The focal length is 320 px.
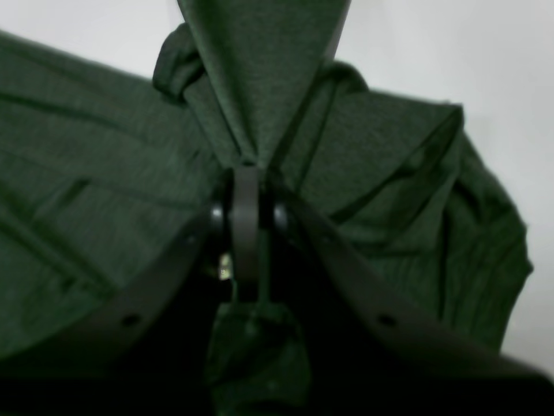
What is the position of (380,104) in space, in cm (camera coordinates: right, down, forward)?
(5.6, -5.6, 17.2)

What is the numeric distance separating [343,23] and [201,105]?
96 millimetres

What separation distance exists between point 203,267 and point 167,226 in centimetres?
10.9

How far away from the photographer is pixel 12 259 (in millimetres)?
185

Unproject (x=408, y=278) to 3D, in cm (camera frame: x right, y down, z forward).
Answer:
(6.6, 3.5, 16.0)

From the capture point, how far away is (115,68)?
205 millimetres

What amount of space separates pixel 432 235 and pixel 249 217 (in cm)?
11.1

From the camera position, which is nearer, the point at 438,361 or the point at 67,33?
the point at 438,361

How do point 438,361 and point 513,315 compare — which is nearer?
point 438,361

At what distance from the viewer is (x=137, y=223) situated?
184mm

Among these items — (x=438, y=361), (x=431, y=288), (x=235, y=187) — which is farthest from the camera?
(x=431, y=288)

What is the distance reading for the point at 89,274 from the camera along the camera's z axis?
0.597 ft

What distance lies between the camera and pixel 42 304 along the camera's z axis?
18.0cm

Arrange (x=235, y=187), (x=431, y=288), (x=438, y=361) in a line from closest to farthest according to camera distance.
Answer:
(x=438, y=361) < (x=235, y=187) < (x=431, y=288)

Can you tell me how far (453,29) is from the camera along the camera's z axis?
0.182m

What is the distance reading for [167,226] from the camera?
7.15 inches

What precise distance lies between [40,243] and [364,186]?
0.186 metres

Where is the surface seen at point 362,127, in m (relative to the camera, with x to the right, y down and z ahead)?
(0.045, -0.043, 0.170)

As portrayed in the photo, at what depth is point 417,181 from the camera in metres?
0.164

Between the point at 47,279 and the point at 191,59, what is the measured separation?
15.3 cm

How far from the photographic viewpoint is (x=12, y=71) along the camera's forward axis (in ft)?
0.684

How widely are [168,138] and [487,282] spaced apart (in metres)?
0.189

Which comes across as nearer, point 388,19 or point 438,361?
point 438,361
